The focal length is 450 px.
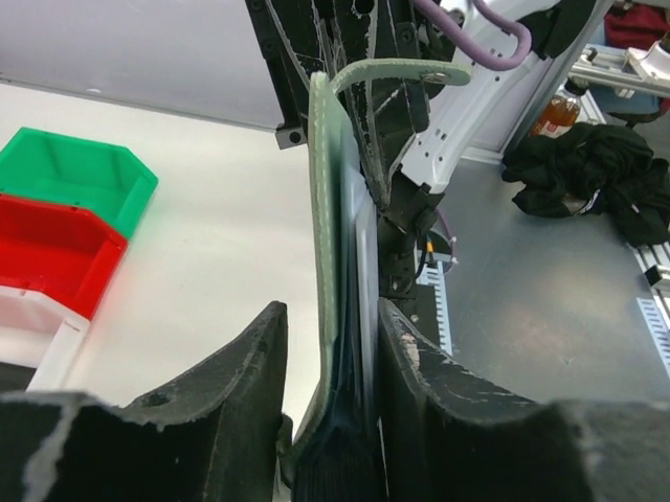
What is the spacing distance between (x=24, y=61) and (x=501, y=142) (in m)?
0.92

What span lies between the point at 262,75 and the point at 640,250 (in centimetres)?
76.2

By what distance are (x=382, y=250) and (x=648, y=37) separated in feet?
4.24

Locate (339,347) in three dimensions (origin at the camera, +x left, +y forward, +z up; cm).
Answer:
(-0.1, 10.7, -2.3)

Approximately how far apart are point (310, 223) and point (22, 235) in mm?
390

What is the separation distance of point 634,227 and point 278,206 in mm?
641

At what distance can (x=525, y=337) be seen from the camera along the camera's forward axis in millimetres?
651

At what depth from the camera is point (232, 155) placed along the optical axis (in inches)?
30.46

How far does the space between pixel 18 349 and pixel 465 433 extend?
59.8 centimetres

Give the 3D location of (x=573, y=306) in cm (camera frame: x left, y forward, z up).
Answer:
(-37.4, 70.5, -8.8)

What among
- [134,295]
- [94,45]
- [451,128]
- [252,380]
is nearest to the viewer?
[252,380]

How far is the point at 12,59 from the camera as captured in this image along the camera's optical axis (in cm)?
82.4

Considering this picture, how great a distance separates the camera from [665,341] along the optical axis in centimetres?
69.7

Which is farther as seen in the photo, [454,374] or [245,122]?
[245,122]

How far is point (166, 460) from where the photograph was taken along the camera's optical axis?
0.161 ft

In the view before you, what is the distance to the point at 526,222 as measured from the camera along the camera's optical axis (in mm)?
807

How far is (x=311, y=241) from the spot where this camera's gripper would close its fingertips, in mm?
543

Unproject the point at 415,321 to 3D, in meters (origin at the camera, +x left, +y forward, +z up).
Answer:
(-0.112, 0.631, -0.099)

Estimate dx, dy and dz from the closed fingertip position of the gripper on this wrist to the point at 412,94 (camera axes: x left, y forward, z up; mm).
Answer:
(-38, 61, 92)

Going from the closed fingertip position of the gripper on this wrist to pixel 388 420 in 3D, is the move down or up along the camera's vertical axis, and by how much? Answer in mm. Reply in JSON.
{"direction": "down", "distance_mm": 21}

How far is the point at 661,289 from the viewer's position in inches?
29.96

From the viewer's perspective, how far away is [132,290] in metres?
0.58

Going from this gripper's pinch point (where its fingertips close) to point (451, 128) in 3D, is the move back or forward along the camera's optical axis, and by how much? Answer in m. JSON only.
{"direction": "forward", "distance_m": 0.389}

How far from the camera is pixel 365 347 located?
0.371 feet

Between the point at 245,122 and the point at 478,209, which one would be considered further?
the point at 245,122

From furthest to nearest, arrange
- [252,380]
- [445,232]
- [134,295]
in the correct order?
[445,232] > [134,295] > [252,380]
